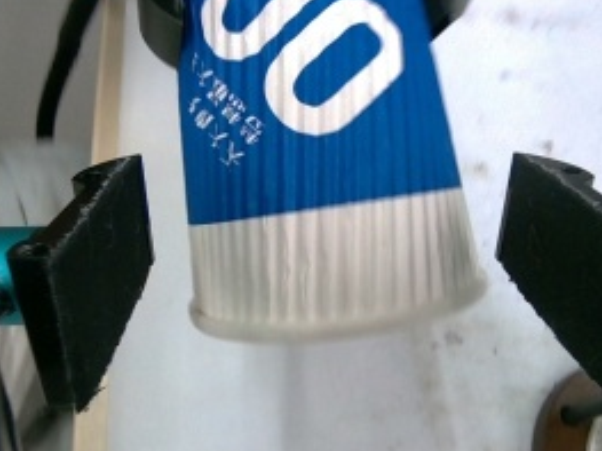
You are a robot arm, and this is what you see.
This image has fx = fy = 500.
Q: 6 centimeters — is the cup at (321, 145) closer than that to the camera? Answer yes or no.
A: No
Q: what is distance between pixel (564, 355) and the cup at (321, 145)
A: 20 centimeters
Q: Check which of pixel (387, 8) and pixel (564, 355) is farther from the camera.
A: Pixel (564, 355)
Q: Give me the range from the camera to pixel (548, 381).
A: 24 centimeters
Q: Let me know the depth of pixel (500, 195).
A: 29 centimeters
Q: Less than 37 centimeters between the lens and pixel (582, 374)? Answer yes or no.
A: Yes
